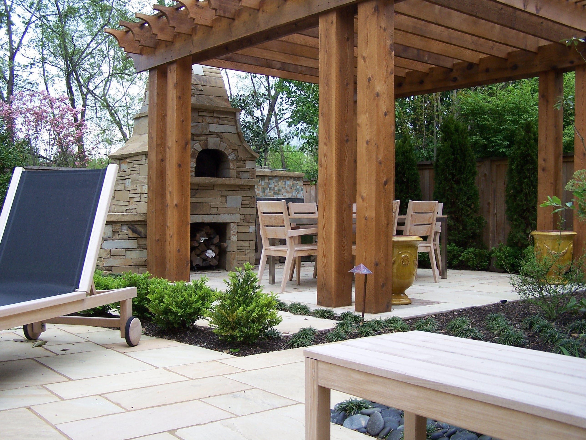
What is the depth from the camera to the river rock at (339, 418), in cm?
228.3
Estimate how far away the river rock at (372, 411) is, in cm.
228.9
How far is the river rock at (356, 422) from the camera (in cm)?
221.5
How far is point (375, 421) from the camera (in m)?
2.150
